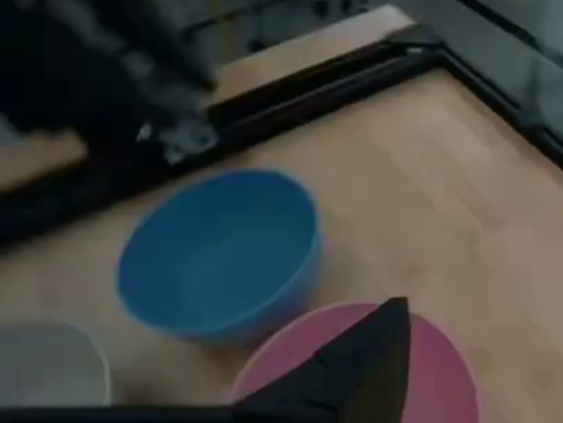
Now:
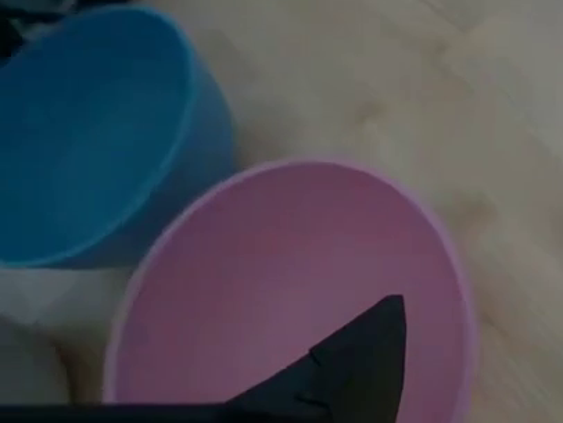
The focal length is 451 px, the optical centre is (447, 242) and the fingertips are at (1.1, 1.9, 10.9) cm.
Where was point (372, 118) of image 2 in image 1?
[419, 276]
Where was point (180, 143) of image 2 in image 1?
[301, 270]
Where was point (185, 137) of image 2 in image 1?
[304, 267]
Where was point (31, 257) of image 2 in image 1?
[161, 323]
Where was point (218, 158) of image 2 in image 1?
[307, 289]
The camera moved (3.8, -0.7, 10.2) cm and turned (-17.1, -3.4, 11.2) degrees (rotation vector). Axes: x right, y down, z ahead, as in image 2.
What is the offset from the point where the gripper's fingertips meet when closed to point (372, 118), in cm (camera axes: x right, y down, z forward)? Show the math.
Match in image 1: (419, 276)
Lens distortion: small
Corrected for the turn = (419, 276) rotated by (17.1, 3.4, -11.2) degrees = (439, 143)
Shift in x = 439 − 372 = 67 px
Pixels from centre = 439 − 447 = -8 px
Depth = (focal length × move right − pixels from centre × move ahead) ÷ shift = (451 × 3.8 − (-8) × 10.2) ÷ 67 = (1713.8 − (-81.6)) ÷ 67 = 1795.4 ÷ 67 = 26.8 cm
Right of the camera = (x − centre x) × depth ÷ focal length = (372 − 447) × 26.8 ÷ 451 = -4.5 cm
Down from the camera = (y − centre y) × depth ÷ focal length = (118 − 242) × 26.8 ÷ 451 = -7.4 cm
Offset = (right, down, depth) − fingertips = (-4.5, -7.4, 26.8) − (1.1, 1.9, 10.9) = (-5.6, -9.3, 15.9) cm
If I closed now, would that point be between the fingertips? no
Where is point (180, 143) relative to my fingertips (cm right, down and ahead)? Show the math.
Match in image 1: (301, 270)
Lens distortion: small
Corrected for the turn = (301, 270) rotated by (17.1, 3.4, -11.2) degrees = (323, 161)
Shift in x = 323 − 180 = 143 px
Pixels from centre = 323 − 447 = -124 px
Depth = (focal length × move right − pixels from centre × move ahead) ÷ shift = (451 × 3.8 − (-124) × 10.2) ÷ 143 = (1713.8 − (-1264.8)) ÷ 143 = 2978.6 ÷ 143 = 20.8 cm
Right of the camera = (x − centre x) × depth ÷ focal length = (180 − 447) × 20.8 ÷ 451 = -12.3 cm
Down from the camera = (y − centre y) × depth ÷ focal length = (143 − 242) × 20.8 ÷ 451 = -4.6 cm
Offset = (right, down, depth) − fingertips = (-12.3, -4.6, 20.8) − (1.1, 1.9, 10.9) = (-13.4, -6.5, 9.9) cm
If I closed now, would that point be between the fingertips? no
